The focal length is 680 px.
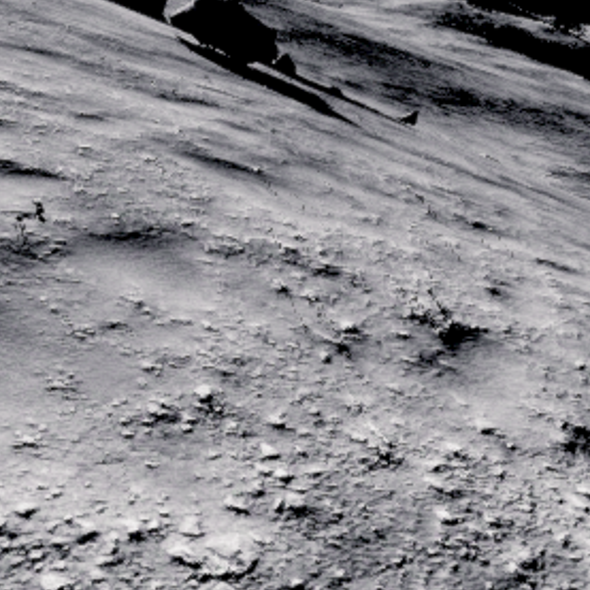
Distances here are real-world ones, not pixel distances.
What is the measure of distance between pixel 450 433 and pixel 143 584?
73.4 inches

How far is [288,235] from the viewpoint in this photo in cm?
524

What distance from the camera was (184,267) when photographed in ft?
13.7

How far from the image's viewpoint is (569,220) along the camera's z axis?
1141cm

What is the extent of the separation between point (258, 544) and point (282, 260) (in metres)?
2.55

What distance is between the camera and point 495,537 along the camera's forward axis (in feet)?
9.58

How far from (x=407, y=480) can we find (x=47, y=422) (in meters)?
1.51

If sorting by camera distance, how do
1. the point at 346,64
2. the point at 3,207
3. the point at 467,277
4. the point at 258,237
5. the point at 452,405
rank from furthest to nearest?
1. the point at 346,64
2. the point at 467,277
3. the point at 258,237
4. the point at 3,207
5. the point at 452,405

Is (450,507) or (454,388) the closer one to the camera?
(450,507)

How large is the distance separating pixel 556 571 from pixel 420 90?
72.2m

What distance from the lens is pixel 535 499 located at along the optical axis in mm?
3267

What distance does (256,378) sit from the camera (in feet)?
11.1

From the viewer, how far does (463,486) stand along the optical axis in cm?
317

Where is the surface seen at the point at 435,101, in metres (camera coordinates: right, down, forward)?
(14.23, -19.92, 67.86)

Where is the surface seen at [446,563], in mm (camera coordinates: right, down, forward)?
(544, 952, 2685)

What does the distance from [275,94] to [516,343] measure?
345 inches

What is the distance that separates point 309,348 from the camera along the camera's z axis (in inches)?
150

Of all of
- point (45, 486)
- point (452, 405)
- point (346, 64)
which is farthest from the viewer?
point (346, 64)

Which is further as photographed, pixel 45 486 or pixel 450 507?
pixel 450 507

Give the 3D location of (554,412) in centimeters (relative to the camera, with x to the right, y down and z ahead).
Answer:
(148, 64, 413)

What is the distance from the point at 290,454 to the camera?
2.96 m

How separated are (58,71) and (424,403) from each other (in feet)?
21.2
